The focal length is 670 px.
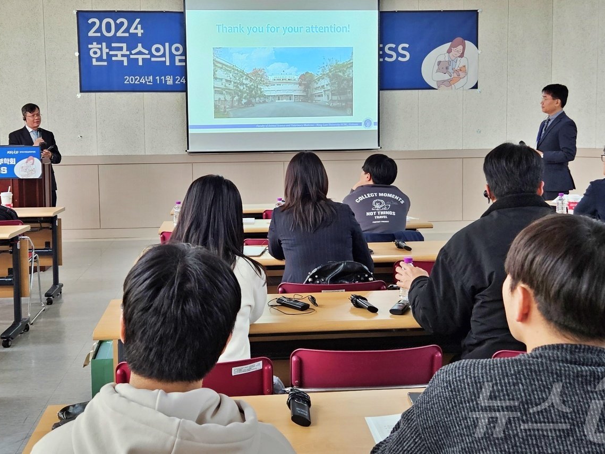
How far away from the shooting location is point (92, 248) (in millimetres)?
8272

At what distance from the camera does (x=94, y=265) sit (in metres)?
7.23

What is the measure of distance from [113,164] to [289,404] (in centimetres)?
764

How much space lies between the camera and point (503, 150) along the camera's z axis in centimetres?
242

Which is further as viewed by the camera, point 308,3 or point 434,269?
point 308,3

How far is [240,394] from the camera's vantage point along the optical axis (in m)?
2.01

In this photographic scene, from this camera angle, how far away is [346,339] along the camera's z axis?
2977 mm

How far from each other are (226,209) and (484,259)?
952 mm

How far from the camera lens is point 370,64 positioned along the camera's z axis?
8.82 metres

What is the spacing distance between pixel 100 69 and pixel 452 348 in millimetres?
7026

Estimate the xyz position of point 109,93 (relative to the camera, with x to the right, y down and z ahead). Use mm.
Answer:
(-2522, -1748, 8748)

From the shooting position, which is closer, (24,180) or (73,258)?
(24,180)

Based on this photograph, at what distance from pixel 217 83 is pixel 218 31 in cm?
65

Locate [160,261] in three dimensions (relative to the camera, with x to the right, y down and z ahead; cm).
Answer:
(-23, 6, 110)

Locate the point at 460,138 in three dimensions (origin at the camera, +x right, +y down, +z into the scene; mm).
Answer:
(2190, -1228, 9240)

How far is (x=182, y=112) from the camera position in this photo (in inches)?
349

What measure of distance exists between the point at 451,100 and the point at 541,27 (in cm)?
161

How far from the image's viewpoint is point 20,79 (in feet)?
28.3

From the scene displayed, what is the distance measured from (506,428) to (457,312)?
4.31ft

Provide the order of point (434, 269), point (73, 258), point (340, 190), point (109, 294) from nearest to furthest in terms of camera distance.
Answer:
point (434, 269) < point (109, 294) < point (73, 258) < point (340, 190)

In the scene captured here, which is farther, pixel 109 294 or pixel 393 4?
pixel 393 4

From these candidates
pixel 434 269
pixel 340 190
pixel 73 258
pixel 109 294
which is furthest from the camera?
pixel 340 190

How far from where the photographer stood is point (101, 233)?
8945 mm
